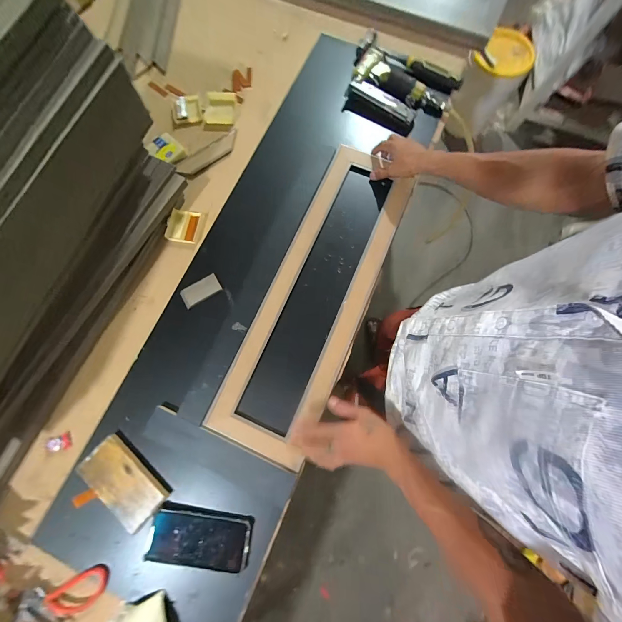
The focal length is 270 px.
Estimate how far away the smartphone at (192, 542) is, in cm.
46.1
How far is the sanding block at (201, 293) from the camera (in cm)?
56.9
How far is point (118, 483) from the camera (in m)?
0.471
